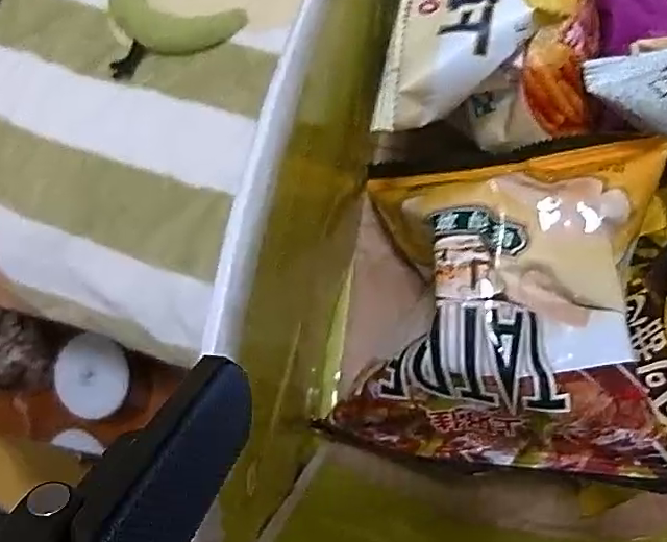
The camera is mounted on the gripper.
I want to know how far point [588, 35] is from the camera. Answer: approx. 22.3 cm
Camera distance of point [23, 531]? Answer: approx. 7.4 cm
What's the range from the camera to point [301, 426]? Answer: approx. 21.8 cm
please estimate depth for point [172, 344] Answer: approx. 57.4 cm
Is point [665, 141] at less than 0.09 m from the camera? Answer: no
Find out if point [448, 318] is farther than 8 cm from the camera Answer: yes
